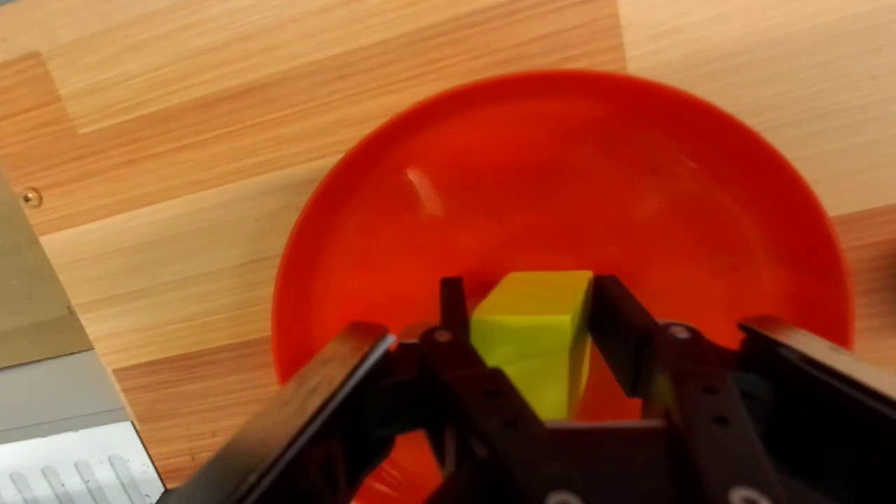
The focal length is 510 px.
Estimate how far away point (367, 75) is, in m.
0.173
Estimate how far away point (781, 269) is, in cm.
16.7
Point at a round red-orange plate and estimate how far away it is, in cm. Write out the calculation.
Position in the image: (549, 170)
Opposite edges: (291, 234), (817, 201)
Span in pixels = sqrt((817 - 291)^2 + (234 - 201)^2) = 527 px
Actual span: about 16.9 cm
Depth = focal length * actual span / span in pixels = 510 * 16.9 / 527 = 16.4 cm
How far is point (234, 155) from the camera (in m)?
0.188
